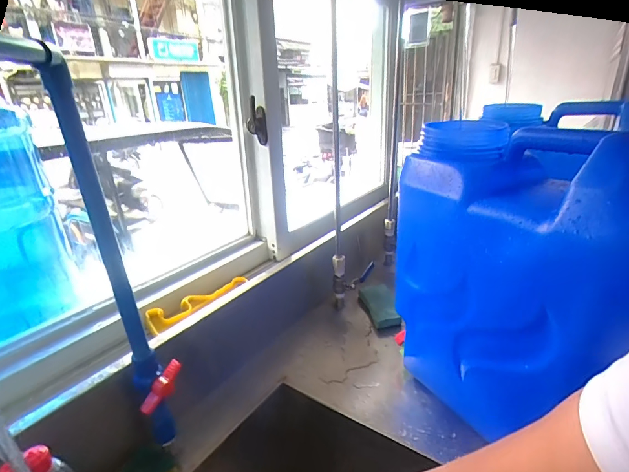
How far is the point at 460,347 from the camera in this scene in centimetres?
49.5

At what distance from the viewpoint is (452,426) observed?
0.55m

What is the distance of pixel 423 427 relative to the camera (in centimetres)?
55.7

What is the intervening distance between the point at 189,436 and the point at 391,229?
0.70 meters

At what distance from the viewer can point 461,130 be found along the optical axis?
49.4cm

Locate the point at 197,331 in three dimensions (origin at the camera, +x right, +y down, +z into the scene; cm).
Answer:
(-18.6, 15.2, 58.9)

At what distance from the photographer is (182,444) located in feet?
1.76

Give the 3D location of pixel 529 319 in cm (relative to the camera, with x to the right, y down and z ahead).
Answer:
(23.1, 9.0, 39.8)

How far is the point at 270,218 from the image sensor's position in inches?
32.09

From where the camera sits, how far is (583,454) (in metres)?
0.22

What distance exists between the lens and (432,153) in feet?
1.61

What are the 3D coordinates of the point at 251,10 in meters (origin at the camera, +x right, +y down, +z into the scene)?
(-0.110, -0.396, 0.650)

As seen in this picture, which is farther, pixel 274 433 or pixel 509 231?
pixel 274 433

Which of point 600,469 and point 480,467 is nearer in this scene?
point 600,469

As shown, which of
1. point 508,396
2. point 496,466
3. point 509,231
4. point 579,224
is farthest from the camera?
point 508,396

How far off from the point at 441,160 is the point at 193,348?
18.21 inches

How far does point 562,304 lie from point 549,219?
0.278ft

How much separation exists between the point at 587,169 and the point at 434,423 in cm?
41.5

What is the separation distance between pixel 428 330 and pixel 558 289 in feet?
0.71

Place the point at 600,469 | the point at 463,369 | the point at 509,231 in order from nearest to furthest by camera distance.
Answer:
the point at 600,469, the point at 509,231, the point at 463,369

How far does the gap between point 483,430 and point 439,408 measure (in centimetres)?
9.4

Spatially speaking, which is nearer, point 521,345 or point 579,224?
point 579,224

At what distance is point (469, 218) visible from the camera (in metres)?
0.45
